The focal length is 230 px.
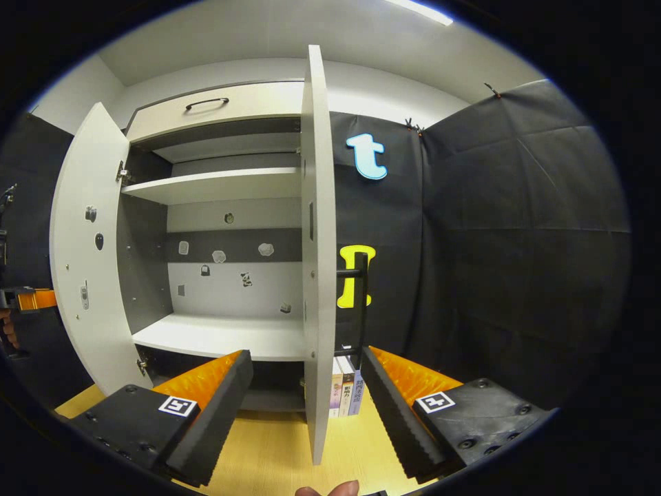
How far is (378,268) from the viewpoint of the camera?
99.4cm

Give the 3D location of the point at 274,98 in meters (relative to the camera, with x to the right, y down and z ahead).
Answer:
(-0.113, -0.389, 0.384)

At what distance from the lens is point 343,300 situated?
959mm

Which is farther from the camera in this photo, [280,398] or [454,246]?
[454,246]

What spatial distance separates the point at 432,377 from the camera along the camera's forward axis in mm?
87

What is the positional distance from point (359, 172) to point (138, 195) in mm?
870

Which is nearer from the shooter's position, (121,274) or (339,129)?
(121,274)

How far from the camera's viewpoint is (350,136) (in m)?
0.955

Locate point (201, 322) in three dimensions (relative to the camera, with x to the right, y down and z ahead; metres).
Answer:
(-0.383, 0.255, 0.548)

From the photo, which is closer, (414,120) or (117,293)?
(117,293)

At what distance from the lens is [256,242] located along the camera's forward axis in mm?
660

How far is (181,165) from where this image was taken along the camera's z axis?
1.853ft

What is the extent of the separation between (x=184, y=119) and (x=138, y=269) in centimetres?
44.9

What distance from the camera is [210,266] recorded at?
24.76 inches

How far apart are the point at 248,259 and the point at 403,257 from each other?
2.317ft

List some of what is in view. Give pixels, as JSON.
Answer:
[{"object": "wooden tabletop", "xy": [275, 451]}]

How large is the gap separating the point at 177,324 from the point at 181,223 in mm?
368

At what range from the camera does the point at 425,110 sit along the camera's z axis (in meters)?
1.092
